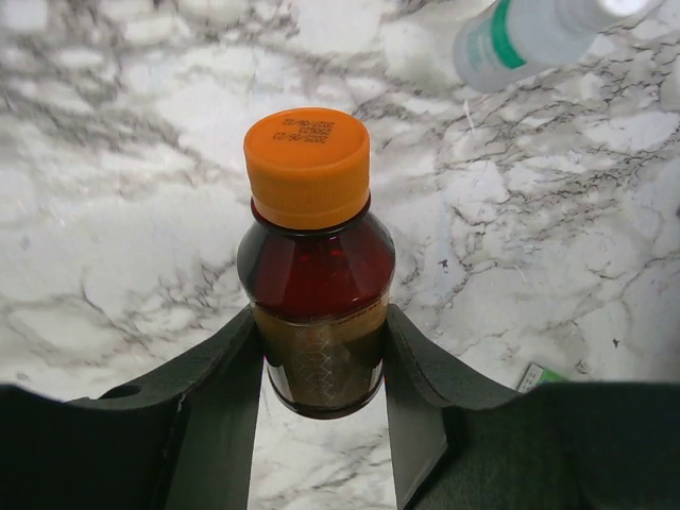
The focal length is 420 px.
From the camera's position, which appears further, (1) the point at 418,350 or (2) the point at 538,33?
(2) the point at 538,33

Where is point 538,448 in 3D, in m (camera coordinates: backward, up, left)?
(-0.039, -0.018, -0.018)

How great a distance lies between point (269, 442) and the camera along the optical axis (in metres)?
0.265

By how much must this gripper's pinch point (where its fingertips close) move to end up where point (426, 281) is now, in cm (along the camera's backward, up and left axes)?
(-12.1, 0.5, -6.0)

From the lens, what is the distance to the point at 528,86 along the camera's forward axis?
10.40 inches

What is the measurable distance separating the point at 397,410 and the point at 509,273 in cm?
20.2

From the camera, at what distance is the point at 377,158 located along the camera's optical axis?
25.2cm

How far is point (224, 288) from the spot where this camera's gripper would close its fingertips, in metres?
0.115

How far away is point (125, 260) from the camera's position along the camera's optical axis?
0.233m

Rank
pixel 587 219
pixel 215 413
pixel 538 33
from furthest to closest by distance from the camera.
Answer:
pixel 587 219
pixel 538 33
pixel 215 413

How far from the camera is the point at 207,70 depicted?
0.744 ft

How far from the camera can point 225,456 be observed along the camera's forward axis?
0.094m

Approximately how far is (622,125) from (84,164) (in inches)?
13.28

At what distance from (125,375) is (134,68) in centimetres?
17.2

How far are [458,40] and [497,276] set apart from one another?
15.0cm

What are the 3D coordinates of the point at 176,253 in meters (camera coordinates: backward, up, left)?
(-0.237, 0.004, 0.095)

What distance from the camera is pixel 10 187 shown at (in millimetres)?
216

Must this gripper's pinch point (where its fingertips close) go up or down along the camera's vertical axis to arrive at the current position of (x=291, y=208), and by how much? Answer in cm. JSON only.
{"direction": "up", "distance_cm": 3.0}

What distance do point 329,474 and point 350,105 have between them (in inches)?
9.32

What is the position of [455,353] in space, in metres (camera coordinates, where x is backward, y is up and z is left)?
(-0.282, -0.063, -0.076)

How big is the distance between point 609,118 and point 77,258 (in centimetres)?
34.4

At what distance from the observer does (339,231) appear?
9.6 cm

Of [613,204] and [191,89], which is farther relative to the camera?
[613,204]

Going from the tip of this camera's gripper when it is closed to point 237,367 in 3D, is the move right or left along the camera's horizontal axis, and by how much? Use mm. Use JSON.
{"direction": "left", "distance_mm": 20}

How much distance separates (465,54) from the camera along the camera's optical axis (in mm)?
239

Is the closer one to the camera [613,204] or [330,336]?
[330,336]

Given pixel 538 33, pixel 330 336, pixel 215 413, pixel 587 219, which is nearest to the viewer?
pixel 215 413
